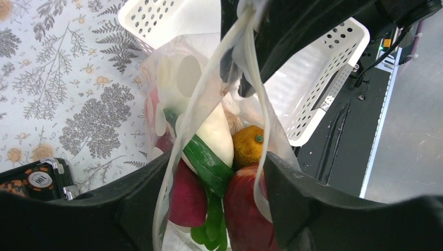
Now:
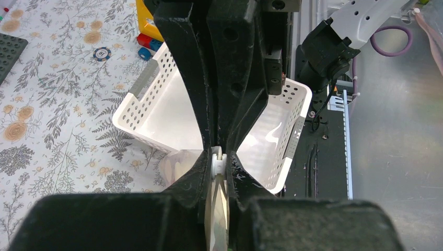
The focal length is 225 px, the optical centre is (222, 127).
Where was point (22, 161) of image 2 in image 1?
[6, 49]
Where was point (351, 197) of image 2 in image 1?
[370, 169]
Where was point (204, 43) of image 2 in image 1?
moved
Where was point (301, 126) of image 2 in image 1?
[345, 76]
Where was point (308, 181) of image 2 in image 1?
[329, 142]
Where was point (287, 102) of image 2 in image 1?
[331, 46]
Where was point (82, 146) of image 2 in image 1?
[79, 46]
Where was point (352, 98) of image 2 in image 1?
[405, 59]
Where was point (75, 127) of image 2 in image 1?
[72, 21]
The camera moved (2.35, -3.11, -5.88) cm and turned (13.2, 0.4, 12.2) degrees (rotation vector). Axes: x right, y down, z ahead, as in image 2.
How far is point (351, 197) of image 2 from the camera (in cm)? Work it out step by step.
Same point in image 1: (370, 169)
Lens distortion: small
With the camera's turn undone = (370, 169) rotated by (-13.2, -0.4, -12.2) degrees = (387, 190)
Disparity in x = 387 - 351 = 36 px
Pixels from centre = 387 - 222 = 165 px
Depth = (focal length · move right - pixels from centre · move ahead) / disparity = (225 · 2.35 - 165 · (-5.88)) / 36 = (528.75 - (-970.2)) / 36 = 1498.95 / 36 = 41.6 cm
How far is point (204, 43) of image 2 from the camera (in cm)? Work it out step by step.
Same point in image 1: it moved, so can't triangulate
Estimated depth ≈ 11.7 cm
